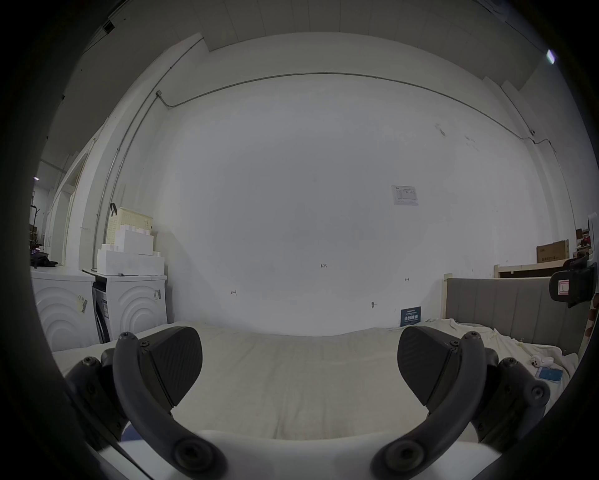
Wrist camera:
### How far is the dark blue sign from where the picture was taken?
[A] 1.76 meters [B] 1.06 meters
[B] 1.06 meters

